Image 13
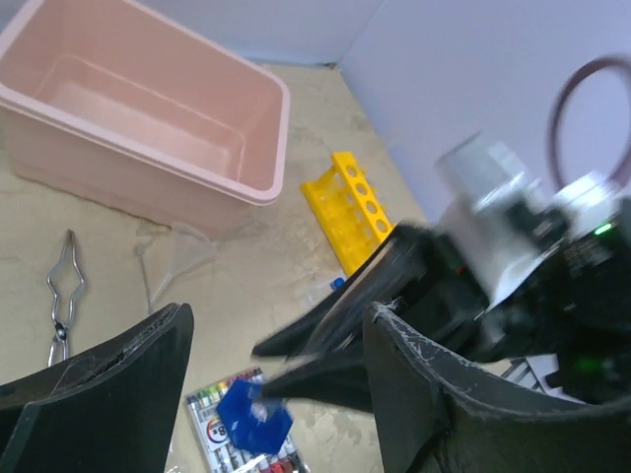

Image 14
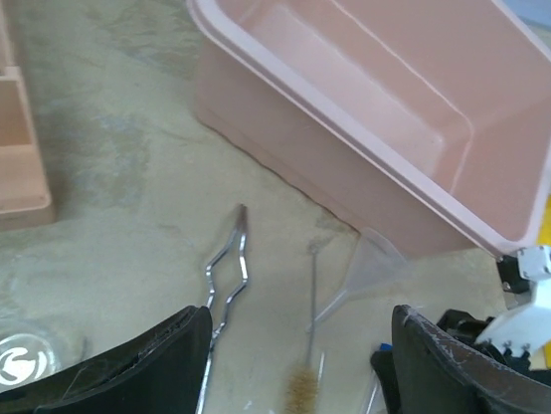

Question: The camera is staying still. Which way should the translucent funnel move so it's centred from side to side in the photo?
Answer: Left.

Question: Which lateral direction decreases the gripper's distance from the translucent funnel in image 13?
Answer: Left.

